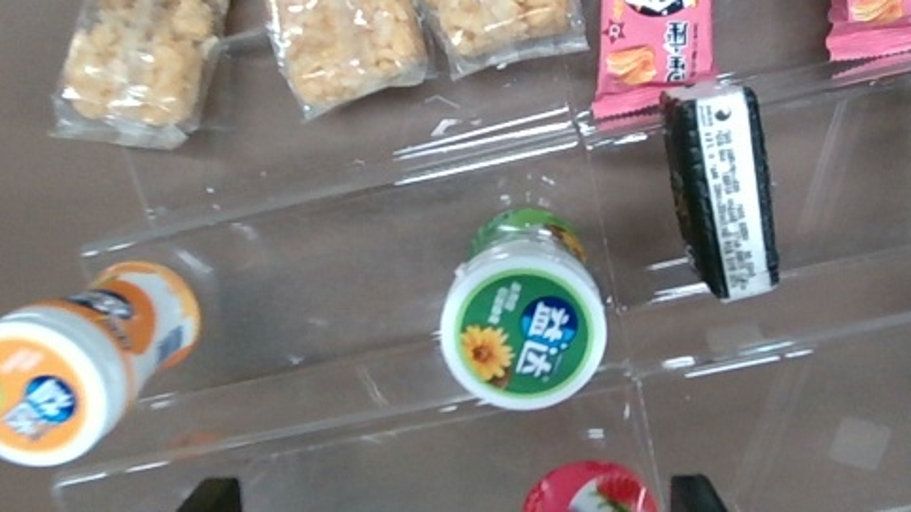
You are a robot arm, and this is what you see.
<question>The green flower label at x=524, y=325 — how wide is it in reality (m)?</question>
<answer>0.042 meters</answer>
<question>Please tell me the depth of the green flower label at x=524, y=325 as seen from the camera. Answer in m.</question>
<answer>0.238 meters</answer>
